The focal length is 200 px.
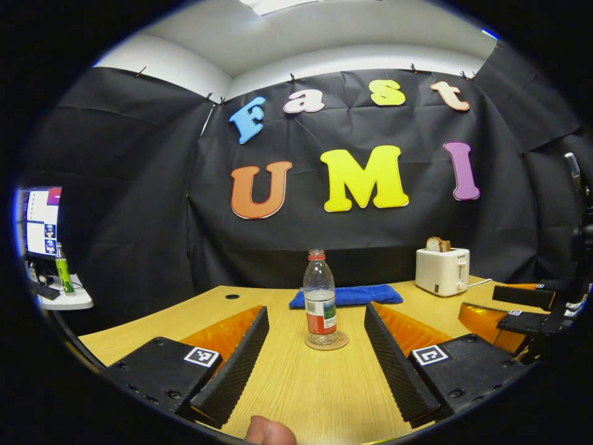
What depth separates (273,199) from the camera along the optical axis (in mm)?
784

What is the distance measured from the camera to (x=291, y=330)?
380 millimetres

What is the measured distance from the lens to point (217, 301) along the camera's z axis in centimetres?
56.4

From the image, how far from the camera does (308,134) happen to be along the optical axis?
31.80 inches

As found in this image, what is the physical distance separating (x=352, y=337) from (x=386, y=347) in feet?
1.022

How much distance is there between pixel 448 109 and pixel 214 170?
47.91 inches

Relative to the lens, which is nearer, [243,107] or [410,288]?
[410,288]

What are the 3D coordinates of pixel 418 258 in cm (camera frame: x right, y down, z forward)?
(41.2, 13.9, 56.2)

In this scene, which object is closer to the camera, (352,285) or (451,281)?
(451,281)

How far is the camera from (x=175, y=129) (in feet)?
2.590

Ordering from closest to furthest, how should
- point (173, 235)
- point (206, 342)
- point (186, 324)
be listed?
point (206, 342) → point (186, 324) → point (173, 235)

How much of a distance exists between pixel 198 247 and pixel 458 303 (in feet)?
3.271

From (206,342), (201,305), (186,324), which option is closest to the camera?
(206,342)

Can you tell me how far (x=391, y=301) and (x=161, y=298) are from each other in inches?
34.40

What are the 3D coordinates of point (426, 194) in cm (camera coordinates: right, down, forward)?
(48.8, -12.5, 61.5)

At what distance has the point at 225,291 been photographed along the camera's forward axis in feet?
2.239

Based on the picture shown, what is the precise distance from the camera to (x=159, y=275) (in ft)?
2.130

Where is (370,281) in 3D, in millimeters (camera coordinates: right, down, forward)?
(273, 252, 660)

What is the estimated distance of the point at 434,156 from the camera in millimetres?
610

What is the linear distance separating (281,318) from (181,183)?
81.2 centimetres

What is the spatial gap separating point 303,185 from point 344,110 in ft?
1.592

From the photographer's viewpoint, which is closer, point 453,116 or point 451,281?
point 451,281

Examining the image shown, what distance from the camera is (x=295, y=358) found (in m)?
0.265
